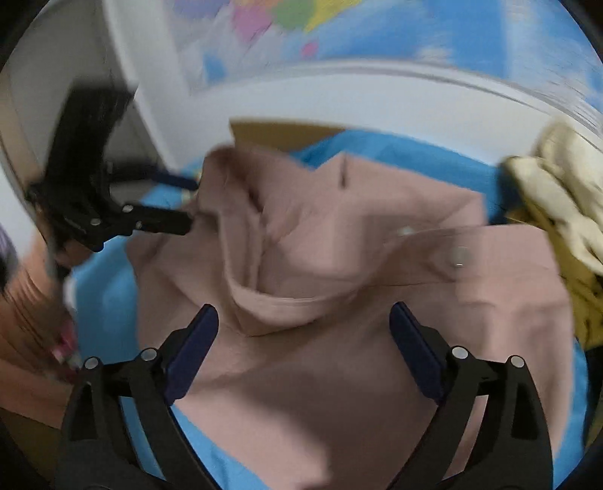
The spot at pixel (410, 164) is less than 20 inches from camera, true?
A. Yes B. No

A

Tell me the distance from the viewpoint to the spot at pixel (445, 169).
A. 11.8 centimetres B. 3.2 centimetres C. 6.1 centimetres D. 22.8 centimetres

D

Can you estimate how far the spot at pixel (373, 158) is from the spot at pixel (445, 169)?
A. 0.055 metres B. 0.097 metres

B

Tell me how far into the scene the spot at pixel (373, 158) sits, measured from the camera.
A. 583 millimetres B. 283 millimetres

B

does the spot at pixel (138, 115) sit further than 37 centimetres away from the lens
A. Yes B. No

A

